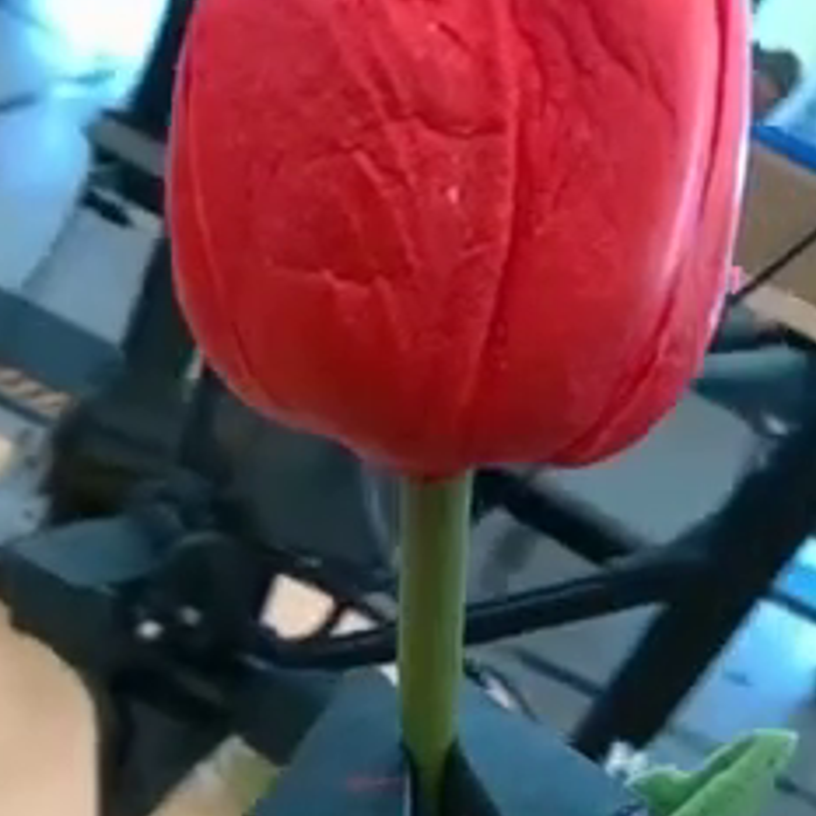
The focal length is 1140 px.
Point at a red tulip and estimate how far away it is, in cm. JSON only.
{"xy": [457, 162], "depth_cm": 7.8}
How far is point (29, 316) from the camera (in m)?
3.097
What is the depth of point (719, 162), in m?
0.083
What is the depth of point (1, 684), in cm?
68.8
